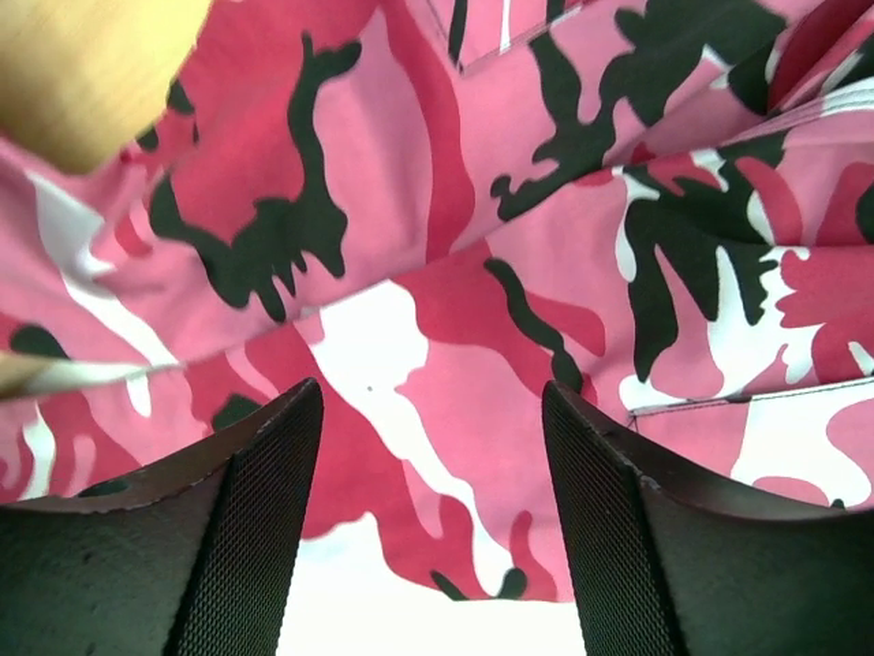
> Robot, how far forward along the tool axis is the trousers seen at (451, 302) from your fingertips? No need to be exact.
4 inches.
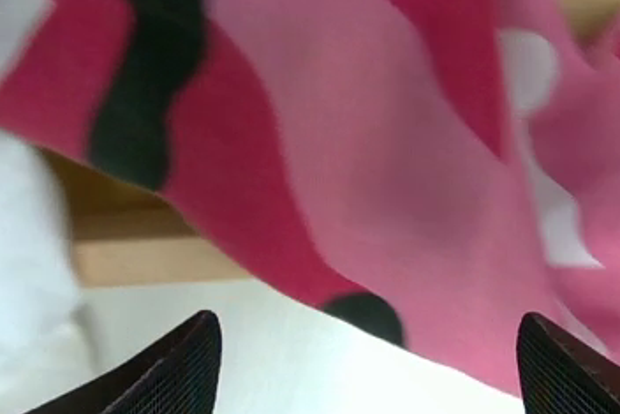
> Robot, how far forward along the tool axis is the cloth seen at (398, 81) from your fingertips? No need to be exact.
2 inches.
